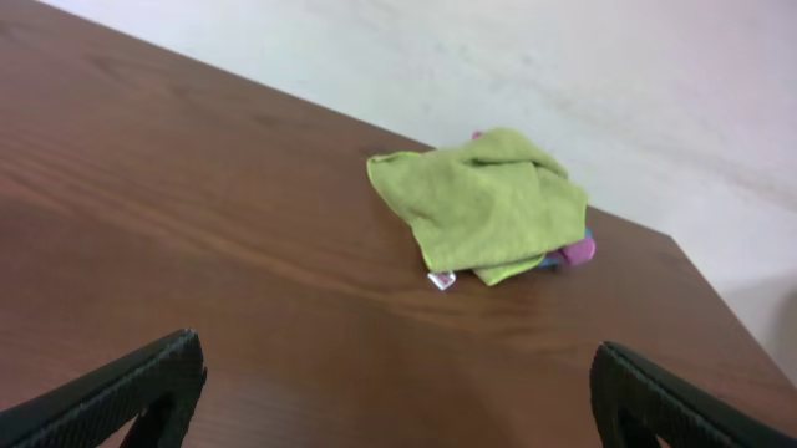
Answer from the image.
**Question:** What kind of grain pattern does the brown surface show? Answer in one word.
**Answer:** Wood

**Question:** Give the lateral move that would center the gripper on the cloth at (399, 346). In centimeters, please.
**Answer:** 0.2 cm right

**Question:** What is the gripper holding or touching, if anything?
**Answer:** Nothing, it is empty

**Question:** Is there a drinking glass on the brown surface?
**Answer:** No, there is no drinking glass on the brown surface.

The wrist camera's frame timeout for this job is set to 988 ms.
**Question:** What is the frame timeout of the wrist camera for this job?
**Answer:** The frame timeout is 988 ms.

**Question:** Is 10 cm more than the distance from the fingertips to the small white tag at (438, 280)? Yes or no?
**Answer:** no

